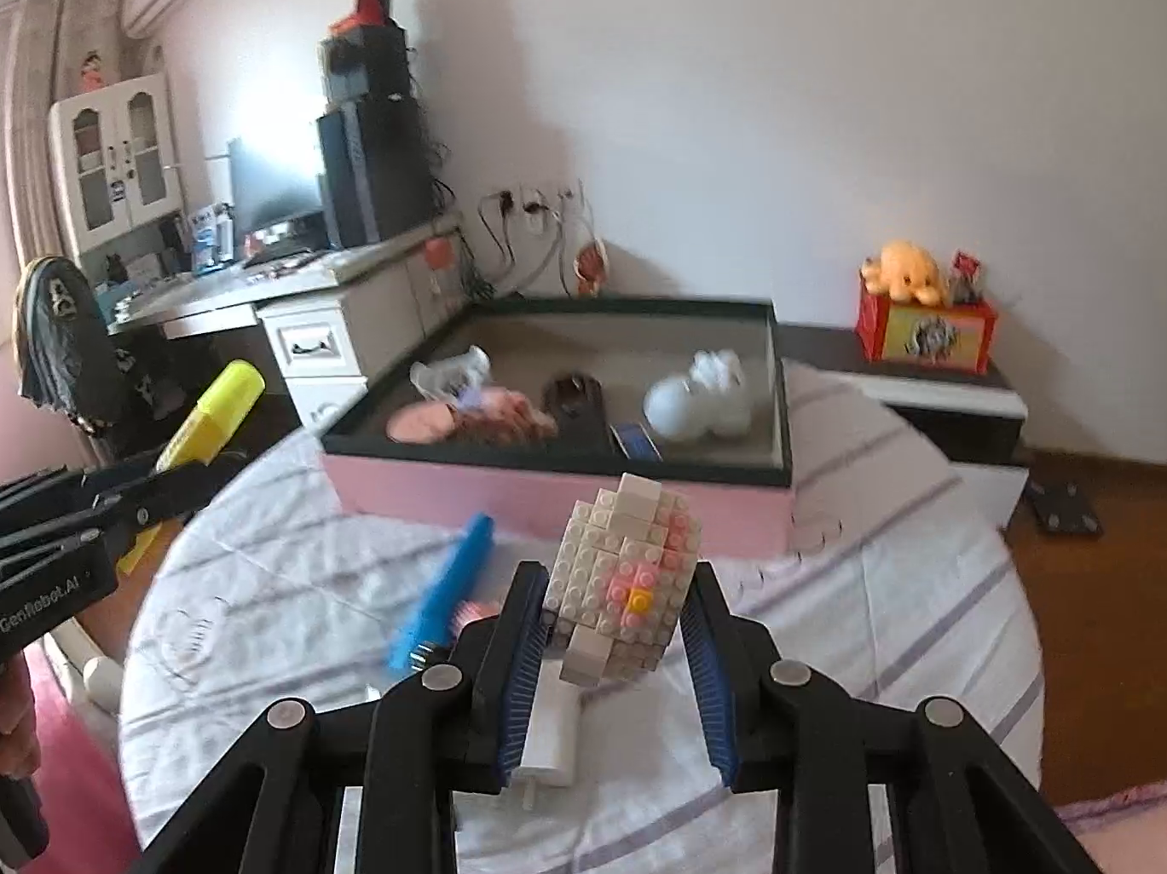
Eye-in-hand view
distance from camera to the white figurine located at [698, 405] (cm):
31.6
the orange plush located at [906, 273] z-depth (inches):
38.2
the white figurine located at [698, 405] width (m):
0.068
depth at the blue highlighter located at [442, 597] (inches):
9.1
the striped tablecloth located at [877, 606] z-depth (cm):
22.0
